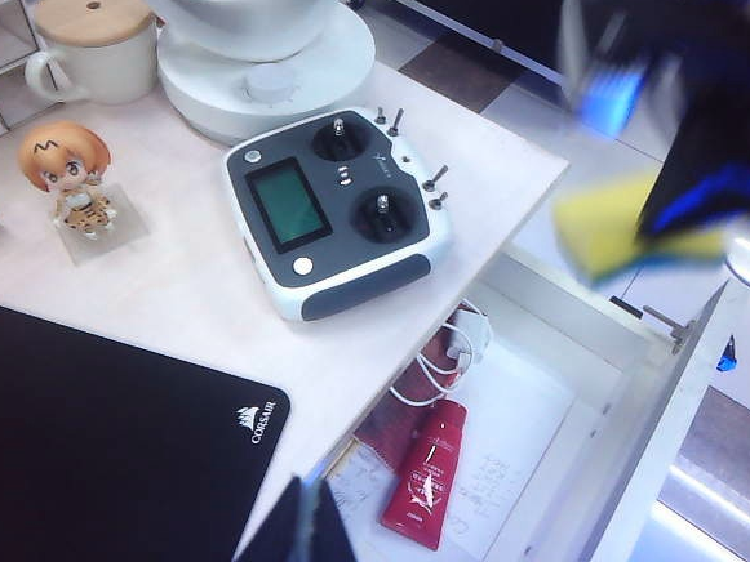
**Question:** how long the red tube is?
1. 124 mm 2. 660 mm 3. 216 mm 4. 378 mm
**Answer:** 1. 124 mm

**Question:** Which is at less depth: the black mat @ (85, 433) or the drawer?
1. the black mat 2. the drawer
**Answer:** 1. the black mat

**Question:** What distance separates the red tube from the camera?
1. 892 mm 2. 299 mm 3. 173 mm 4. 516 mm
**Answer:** 4. 516 mm

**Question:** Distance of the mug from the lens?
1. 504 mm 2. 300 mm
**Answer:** 1. 504 mm

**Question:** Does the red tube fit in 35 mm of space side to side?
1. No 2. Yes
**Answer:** 1. No

